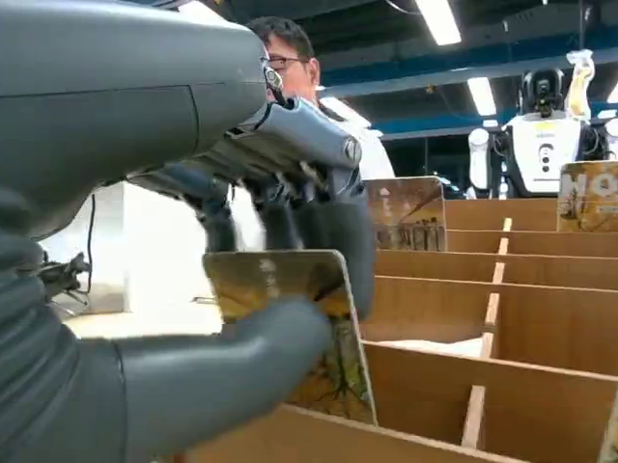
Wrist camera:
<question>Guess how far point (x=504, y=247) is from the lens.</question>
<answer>20.2 cm, roughly.</answer>
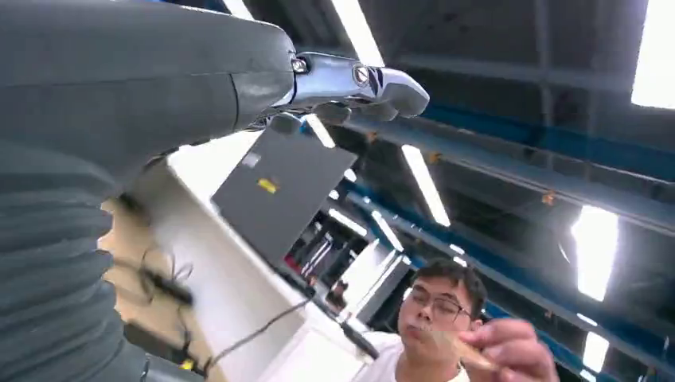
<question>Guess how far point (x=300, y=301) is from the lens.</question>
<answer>58.6 cm, roughly.</answer>
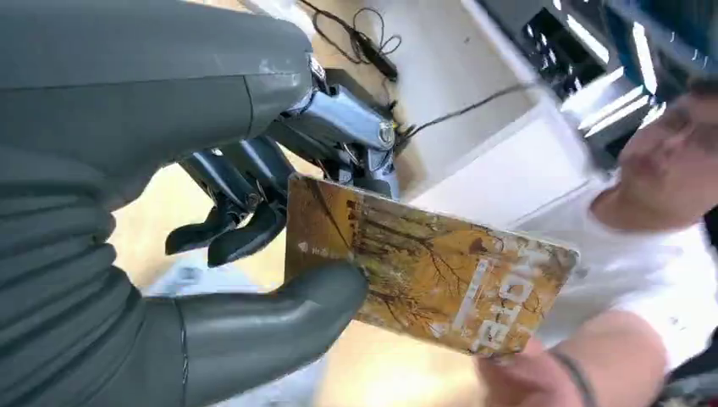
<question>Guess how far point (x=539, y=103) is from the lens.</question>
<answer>43.4 cm, roughly.</answer>
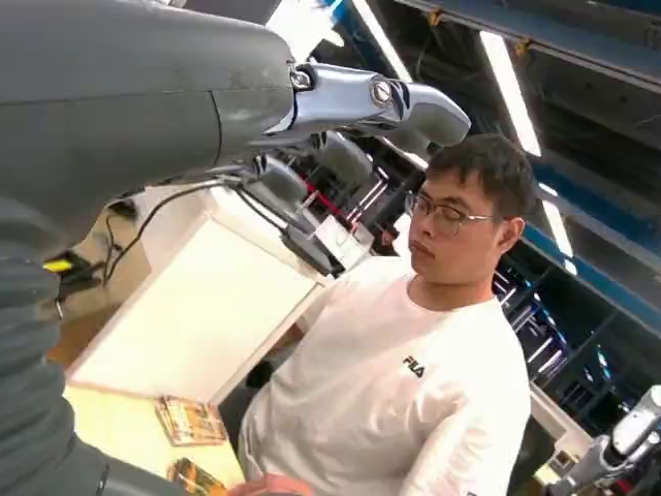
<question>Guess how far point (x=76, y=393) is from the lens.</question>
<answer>47.9 cm, roughly.</answer>
